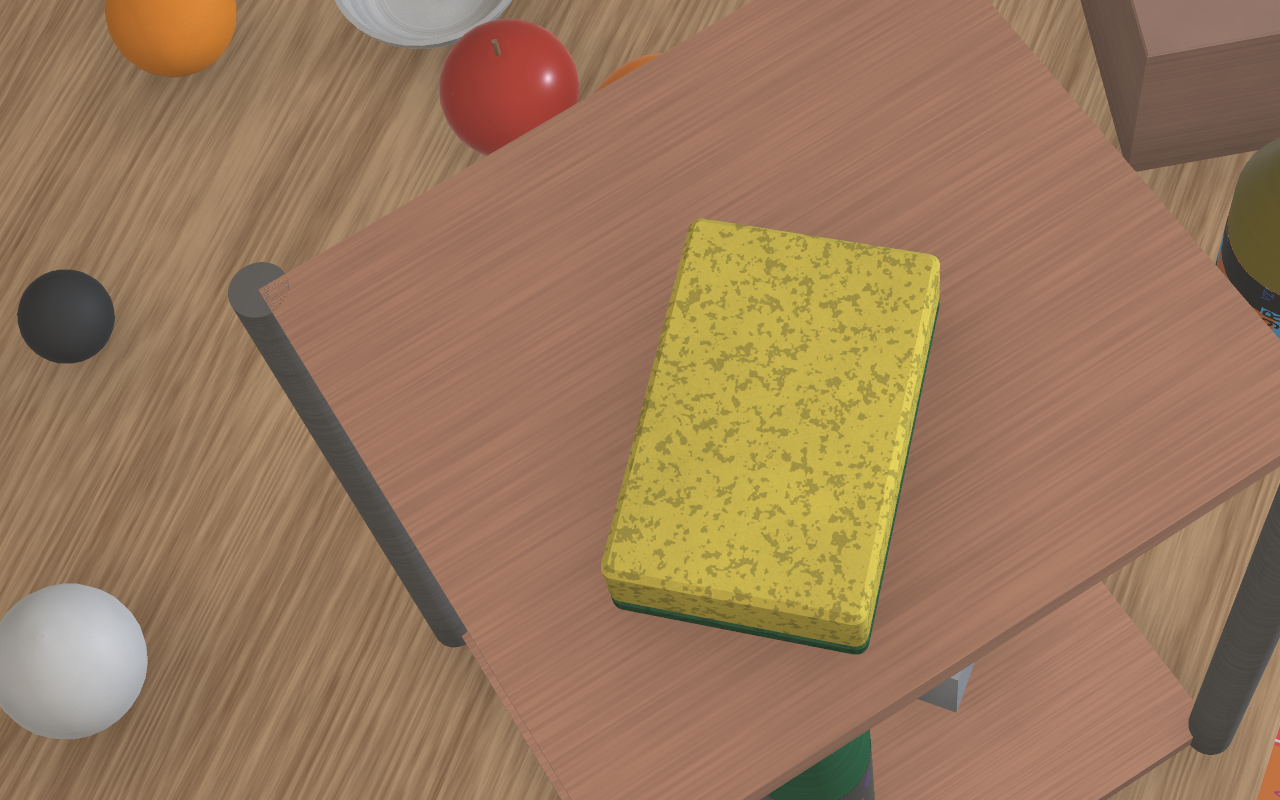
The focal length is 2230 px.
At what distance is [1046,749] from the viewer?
0.89m

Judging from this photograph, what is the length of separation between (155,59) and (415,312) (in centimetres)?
44.4

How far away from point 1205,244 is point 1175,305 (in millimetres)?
370

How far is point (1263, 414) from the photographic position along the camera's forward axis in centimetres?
61.4

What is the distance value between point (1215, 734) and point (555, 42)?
1.371 ft

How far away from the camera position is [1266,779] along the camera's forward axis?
1.63 m

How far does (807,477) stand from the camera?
59.1 cm

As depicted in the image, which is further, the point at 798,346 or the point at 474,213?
the point at 474,213

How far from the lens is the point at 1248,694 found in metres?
0.82

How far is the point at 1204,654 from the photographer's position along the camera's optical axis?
908 mm

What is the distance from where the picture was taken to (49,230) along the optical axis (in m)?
1.06

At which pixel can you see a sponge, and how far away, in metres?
[774,435], 0.597 metres

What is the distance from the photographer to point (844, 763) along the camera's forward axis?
2.605 ft

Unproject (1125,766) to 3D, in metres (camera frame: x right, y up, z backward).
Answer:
(0.192, -0.145, -0.883)

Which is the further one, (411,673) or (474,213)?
(411,673)

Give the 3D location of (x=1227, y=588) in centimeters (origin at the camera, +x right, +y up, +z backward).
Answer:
(24.2, -7.8, -91.9)

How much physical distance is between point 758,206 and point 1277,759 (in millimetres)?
1115

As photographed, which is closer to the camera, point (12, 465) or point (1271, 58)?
point (1271, 58)
